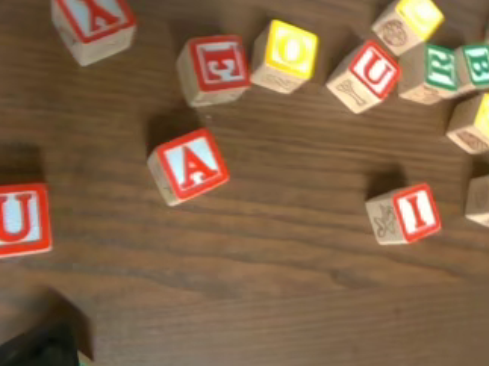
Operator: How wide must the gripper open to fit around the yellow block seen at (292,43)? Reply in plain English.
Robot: The breadth of the yellow block seen at (292,43) is about 30 mm.
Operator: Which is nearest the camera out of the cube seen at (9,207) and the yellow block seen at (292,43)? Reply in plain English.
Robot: In this photo, of the cube seen at (9,207) and the yellow block seen at (292,43), the one closer to the camera is the cube.
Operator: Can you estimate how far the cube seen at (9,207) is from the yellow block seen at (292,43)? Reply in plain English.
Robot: In the real scene, the yellow block seen at (292,43) and the cube seen at (9,207) are separated by 168 mm, point to point.
